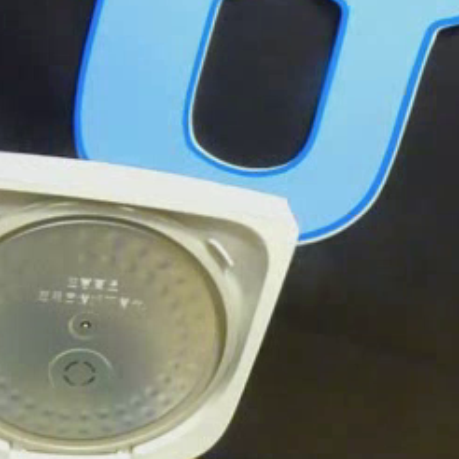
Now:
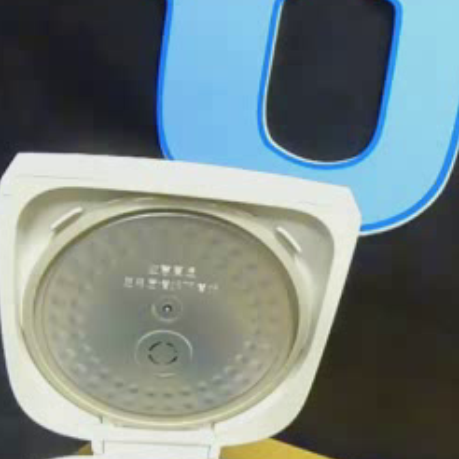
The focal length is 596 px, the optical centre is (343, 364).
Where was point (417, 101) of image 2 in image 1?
[355, 108]
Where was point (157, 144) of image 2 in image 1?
[74, 144]
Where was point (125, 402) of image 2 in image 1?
[37, 424]
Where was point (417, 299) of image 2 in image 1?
[342, 315]
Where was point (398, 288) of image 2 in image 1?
[323, 303]
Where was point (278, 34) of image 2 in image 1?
[214, 31]
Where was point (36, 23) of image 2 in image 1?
out of view
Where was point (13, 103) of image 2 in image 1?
out of view
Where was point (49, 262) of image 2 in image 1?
out of view
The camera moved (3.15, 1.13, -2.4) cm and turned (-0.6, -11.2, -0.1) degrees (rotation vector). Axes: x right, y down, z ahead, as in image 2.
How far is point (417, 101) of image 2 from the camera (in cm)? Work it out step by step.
Match in image 1: (355, 108)
Lens distortion: too large to triangulate
Depth by eye ≈ 45.0 cm
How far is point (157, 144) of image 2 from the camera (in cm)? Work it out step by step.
Match in image 1: (74, 144)
Lens distortion: too large to triangulate
Depth by eye ≈ 53.1 cm
